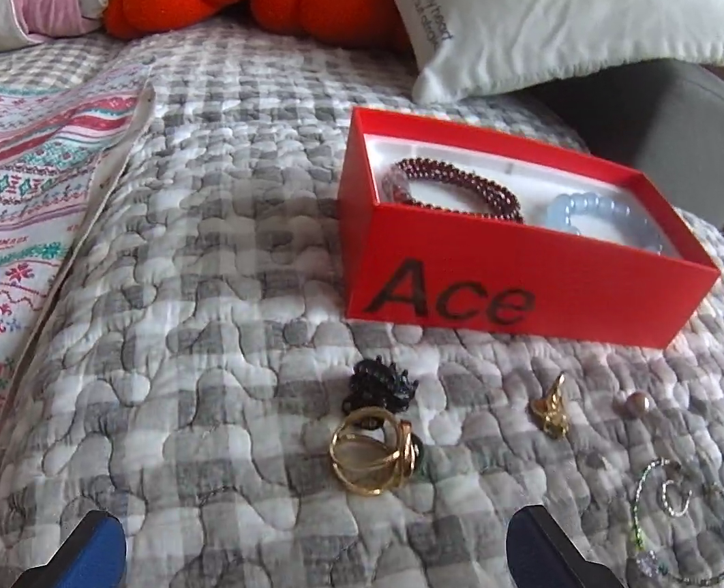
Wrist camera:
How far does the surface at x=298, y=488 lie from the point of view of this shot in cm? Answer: around 14.7 centimetres
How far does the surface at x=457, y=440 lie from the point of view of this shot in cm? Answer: around 17.4 centimetres
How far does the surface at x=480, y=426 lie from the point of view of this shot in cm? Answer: around 18.1 centimetres
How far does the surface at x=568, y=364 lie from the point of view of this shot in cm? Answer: around 21.9 centimetres
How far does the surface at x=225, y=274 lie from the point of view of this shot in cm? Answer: around 21.6 centimetres
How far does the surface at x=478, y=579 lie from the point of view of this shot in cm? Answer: around 13.3 centimetres
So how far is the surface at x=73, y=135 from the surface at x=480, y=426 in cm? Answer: around 36.9 centimetres
